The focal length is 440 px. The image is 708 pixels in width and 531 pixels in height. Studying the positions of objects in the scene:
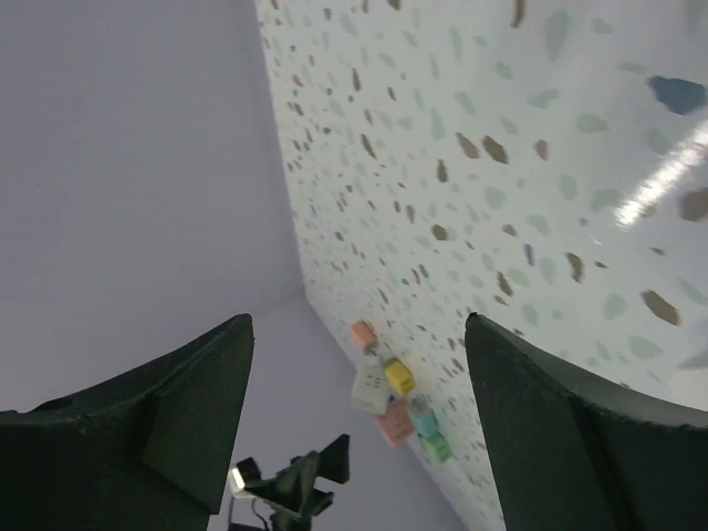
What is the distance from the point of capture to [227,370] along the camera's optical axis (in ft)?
0.394

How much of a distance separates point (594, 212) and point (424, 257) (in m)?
0.199

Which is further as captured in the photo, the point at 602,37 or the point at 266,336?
the point at 266,336

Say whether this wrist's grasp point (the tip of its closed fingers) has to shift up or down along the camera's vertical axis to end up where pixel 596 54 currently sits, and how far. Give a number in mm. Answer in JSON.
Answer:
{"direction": "up", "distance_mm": 106}

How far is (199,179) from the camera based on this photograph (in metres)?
0.596

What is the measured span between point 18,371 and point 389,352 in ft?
1.884

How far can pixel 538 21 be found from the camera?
0.615 ft

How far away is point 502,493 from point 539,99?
17.7 centimetres

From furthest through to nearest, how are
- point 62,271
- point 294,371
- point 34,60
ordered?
point 294,371 → point 62,271 → point 34,60

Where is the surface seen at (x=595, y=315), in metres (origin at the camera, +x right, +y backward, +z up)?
(0.135, -0.251, -0.025)

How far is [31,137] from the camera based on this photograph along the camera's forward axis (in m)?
0.419

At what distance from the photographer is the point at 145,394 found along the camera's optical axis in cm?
8.1

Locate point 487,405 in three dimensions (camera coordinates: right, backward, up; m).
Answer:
(0.036, -0.125, -0.038)

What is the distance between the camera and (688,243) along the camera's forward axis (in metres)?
0.182

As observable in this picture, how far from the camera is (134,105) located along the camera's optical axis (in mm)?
457

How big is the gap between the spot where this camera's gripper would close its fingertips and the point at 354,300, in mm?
550

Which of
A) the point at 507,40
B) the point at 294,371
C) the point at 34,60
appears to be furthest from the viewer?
the point at 294,371

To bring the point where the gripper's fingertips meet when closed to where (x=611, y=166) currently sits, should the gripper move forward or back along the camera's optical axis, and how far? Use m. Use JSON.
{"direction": "forward", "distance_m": 0.044}

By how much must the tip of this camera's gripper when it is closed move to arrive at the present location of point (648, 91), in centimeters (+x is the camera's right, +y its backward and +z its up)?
(11.1, -1.5, 8.7)

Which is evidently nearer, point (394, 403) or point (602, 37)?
point (602, 37)

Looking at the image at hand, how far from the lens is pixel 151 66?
0.437m

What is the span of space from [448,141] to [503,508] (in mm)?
227

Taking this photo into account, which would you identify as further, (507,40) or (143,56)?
(143,56)

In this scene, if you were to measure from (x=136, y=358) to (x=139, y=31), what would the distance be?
64.6cm

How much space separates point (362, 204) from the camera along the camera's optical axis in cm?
46.4

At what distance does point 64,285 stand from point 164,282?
0.152m

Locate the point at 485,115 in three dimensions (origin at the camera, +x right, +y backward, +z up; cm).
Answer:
(6.9, -24.4, 8.8)
